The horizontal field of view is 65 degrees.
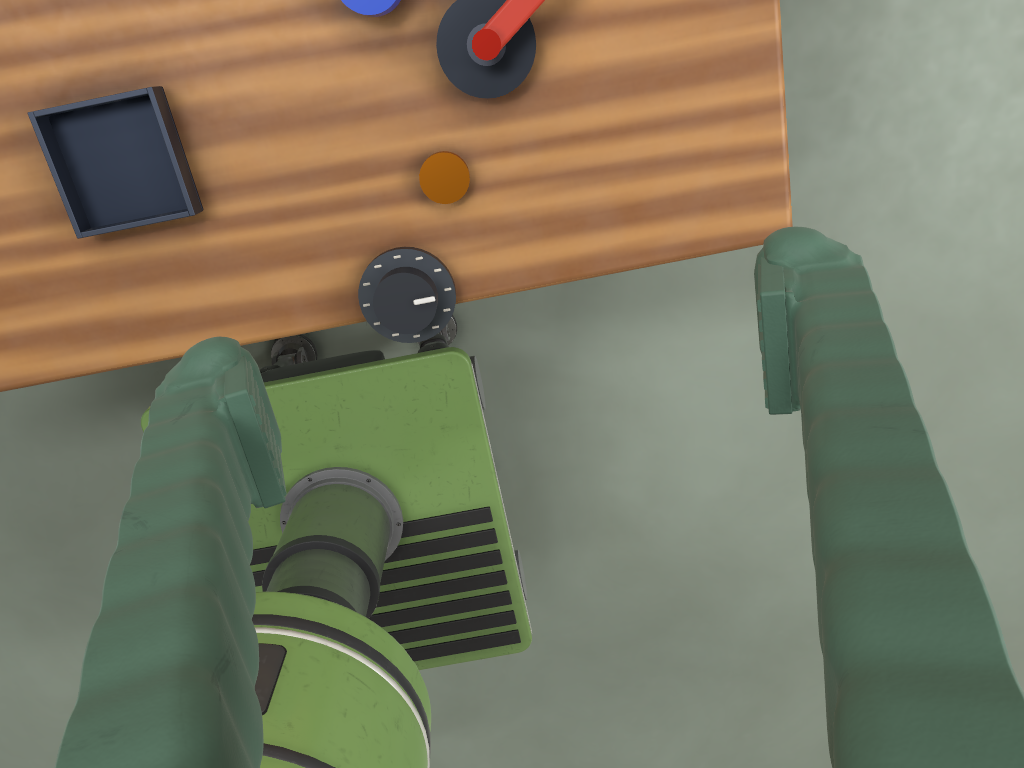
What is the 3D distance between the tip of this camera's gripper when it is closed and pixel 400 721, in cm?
66.9

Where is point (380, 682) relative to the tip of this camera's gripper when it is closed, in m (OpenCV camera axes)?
(-0.132, 0.311, 0.571)

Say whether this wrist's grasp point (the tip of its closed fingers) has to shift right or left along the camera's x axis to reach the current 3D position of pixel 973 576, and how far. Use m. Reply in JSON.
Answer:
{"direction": "right", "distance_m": 0.053}

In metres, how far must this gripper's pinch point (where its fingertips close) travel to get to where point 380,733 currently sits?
0.633

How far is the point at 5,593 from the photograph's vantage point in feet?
6.366

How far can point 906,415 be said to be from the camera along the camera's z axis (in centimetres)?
12.7

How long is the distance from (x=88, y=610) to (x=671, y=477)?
4.793 feet

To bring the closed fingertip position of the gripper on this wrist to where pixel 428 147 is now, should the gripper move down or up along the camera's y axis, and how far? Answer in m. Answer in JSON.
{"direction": "up", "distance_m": 0.243}

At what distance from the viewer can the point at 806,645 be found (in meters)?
2.080

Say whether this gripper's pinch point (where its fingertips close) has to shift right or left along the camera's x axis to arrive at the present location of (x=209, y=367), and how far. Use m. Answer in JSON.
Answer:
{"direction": "left", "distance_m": 0.080}

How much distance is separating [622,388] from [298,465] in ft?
2.619

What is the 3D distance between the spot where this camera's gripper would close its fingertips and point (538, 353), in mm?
1523

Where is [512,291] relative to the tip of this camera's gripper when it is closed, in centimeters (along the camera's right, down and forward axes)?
(0.1, -9.6, 68.6)

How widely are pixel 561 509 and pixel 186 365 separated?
1.729m

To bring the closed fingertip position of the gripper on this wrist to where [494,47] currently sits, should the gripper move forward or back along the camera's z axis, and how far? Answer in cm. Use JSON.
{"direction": "forward", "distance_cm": 53.0}

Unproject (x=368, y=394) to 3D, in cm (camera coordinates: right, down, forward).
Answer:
(-22.0, 1.6, 122.2)

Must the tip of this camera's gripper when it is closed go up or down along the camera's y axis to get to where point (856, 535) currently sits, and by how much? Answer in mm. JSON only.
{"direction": "down", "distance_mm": 30}

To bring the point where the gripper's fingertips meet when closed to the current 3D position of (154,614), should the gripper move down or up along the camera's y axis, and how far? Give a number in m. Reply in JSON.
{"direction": "down", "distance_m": 0.044}

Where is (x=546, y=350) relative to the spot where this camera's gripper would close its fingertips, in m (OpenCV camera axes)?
(0.077, -0.063, 1.519)

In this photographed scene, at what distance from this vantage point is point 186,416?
7.50 inches
